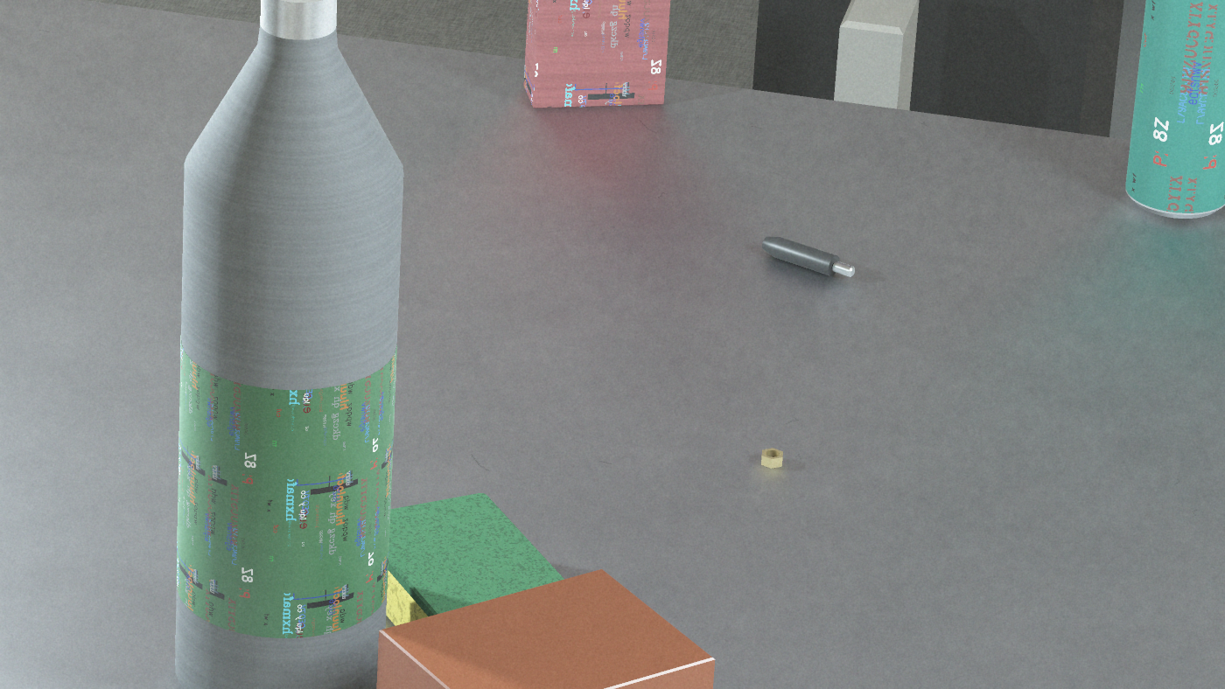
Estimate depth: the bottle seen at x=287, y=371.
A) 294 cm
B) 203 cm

B)

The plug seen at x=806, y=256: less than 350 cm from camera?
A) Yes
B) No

A)

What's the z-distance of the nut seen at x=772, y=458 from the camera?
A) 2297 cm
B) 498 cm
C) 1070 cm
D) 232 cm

D)

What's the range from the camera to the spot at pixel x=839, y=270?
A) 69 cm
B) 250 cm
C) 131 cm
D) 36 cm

B)

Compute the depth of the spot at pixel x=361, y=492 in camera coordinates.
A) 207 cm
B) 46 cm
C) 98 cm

A)

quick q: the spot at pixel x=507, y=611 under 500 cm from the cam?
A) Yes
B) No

A)

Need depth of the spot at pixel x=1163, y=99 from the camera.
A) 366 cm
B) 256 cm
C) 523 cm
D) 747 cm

B)

